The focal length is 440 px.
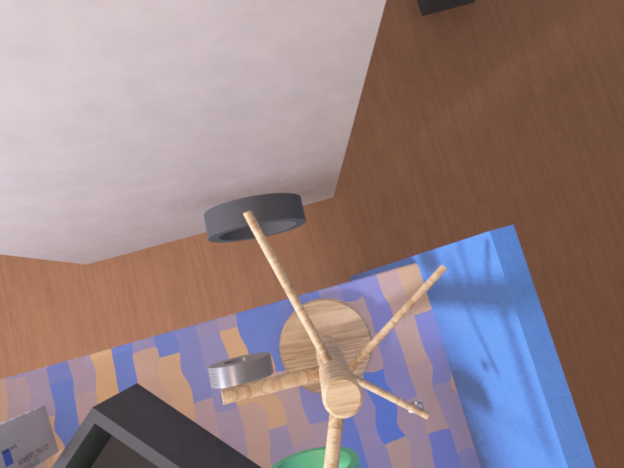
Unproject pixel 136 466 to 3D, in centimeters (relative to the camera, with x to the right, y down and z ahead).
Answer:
(-22.1, 29.3, 55.8)

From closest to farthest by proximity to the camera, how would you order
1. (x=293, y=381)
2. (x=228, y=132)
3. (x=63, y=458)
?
(x=293, y=381) < (x=63, y=458) < (x=228, y=132)

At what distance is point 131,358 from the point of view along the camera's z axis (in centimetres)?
57.8

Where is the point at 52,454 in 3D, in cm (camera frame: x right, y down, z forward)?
(-32.2, 27.4, 54.9)

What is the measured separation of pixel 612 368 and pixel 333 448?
1.584 metres

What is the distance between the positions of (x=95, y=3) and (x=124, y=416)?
40.9cm

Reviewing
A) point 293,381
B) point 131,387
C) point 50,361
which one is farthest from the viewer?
point 50,361

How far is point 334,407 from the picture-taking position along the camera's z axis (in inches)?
11.52

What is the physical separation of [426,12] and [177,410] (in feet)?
5.262

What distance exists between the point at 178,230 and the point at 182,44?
3.209 ft

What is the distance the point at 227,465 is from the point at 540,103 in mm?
1625

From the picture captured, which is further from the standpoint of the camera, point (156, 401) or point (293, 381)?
point (156, 401)

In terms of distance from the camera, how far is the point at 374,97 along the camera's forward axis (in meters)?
1.612

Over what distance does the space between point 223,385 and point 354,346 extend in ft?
0.686

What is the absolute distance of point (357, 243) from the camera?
1543 mm

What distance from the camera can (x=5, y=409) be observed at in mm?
568

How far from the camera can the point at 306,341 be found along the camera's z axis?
1.866 feet

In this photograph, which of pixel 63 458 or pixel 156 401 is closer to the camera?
pixel 63 458

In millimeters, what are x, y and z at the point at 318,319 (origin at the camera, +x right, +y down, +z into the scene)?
(9, 111, 572)

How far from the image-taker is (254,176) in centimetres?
104.3

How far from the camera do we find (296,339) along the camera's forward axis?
1.866 feet

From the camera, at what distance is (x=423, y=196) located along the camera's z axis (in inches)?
61.67
